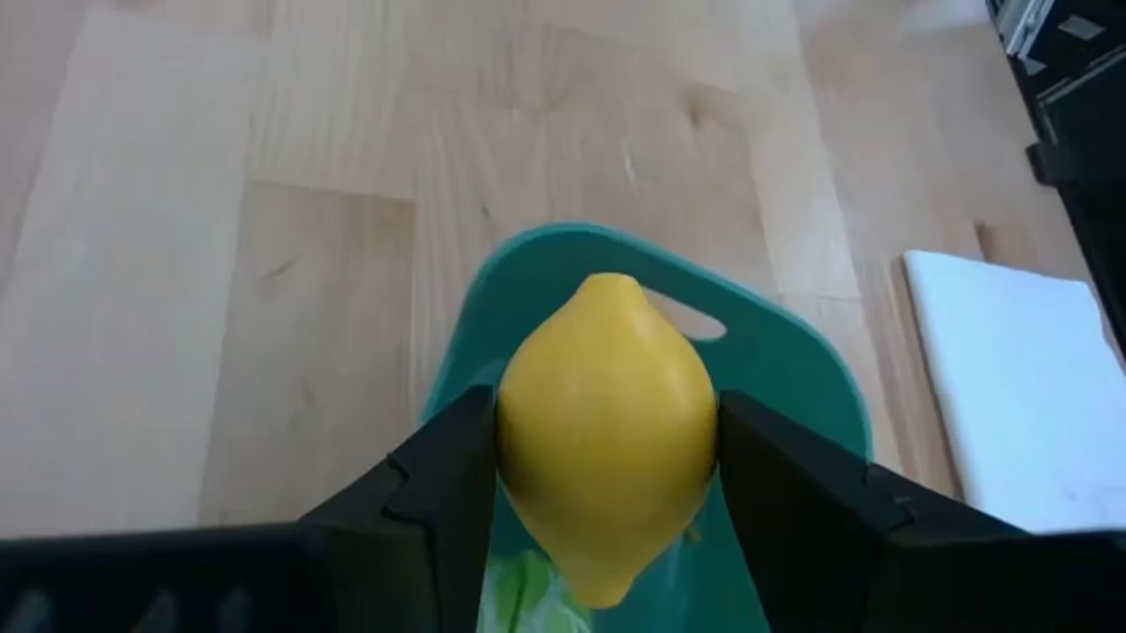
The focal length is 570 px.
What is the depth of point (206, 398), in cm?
14.2
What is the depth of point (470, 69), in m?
0.206
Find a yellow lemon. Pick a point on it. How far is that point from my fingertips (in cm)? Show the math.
Where the fingertips would meet: at (620, 422), depth ≈ 11.0 cm
Yellow lemon: at (606, 422), depth ≈ 9.2 cm
Ahead = object depth - fingertip depth = 9.2 - 11.0 = -1.8 cm
Right of the fingertips ≈ -0.4 cm
Down from the fingertips ≈ -0.3 cm
Total distance = sqrt(ahead^2 + right^2 + down^2) = sqrt((-1.8)^2 + (-0.4)^2 + (-0.3)^2) = 1.9 cm
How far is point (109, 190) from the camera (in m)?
0.149
